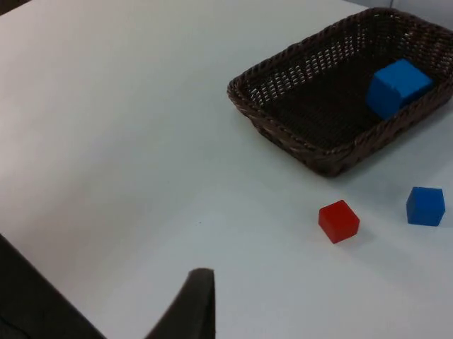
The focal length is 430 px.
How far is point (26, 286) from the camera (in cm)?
44.8
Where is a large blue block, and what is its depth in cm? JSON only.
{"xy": [398, 86], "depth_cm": 50.3}
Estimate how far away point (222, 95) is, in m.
0.628
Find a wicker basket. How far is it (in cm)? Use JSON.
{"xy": [283, 134], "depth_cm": 47.0}
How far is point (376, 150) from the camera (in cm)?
51.1
